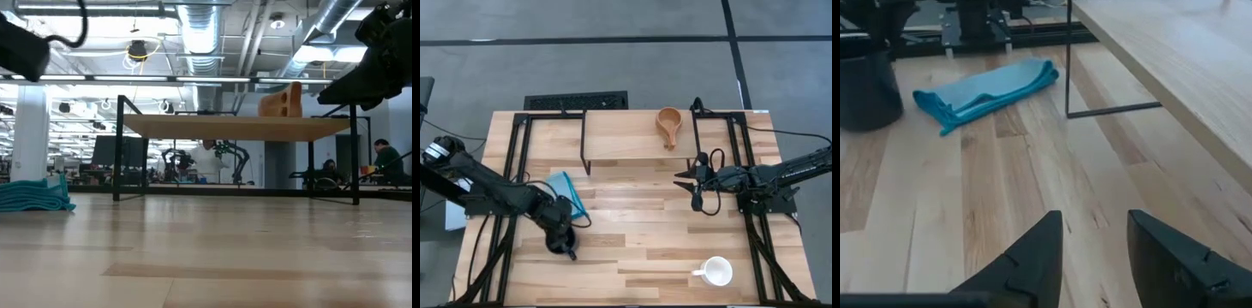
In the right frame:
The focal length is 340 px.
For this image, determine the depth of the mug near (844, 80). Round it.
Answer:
Depth: 39 centimetres.
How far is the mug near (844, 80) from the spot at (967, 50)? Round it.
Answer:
Roughly 27 centimetres in a straight line.
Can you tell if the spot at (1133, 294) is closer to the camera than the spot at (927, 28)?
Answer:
yes
